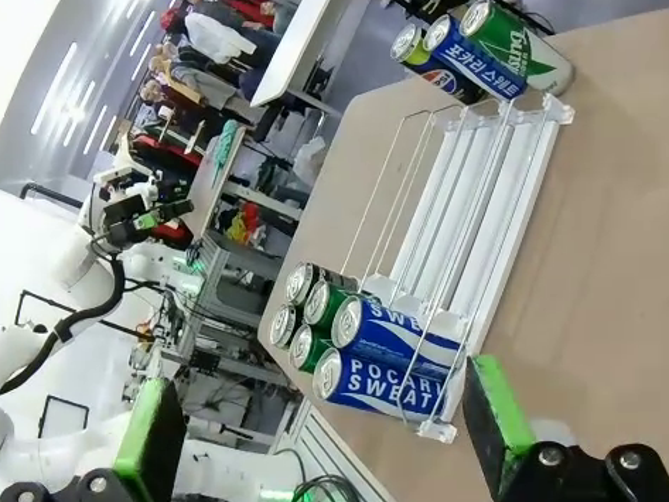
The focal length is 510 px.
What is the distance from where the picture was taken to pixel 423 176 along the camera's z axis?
29.01 inches

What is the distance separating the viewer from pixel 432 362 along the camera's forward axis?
0.499m

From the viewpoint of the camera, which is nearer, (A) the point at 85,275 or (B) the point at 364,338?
(B) the point at 364,338

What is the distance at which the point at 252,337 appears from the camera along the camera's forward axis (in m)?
2.952

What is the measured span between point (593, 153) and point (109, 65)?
5210mm

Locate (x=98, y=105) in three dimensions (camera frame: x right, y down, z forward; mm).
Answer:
(-2401, -1465, 4704)

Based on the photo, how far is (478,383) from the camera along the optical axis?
0.451 feet

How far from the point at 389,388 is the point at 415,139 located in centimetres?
45.0

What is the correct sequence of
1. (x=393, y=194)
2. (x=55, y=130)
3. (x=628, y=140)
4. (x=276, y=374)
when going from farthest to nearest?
(x=55, y=130) > (x=276, y=374) > (x=393, y=194) > (x=628, y=140)

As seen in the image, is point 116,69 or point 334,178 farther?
point 116,69

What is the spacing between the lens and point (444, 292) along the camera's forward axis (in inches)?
23.09

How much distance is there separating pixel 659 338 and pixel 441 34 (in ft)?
1.339

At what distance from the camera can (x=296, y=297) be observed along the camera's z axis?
60.2 centimetres

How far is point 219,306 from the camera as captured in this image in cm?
258.6

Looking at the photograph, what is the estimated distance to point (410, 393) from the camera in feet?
1.626

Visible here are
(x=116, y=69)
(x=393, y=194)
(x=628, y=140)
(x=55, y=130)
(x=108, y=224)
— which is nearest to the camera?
(x=628, y=140)

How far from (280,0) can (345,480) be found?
4.392m

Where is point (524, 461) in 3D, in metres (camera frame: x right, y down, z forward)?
(0.043, 0.048, 0.105)

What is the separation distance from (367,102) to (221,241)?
1762 millimetres

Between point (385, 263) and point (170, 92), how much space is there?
3.952m

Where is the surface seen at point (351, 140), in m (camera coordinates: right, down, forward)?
(0.034, -0.227, 1.042)

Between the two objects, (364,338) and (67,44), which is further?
(67,44)

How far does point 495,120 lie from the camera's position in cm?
60.4
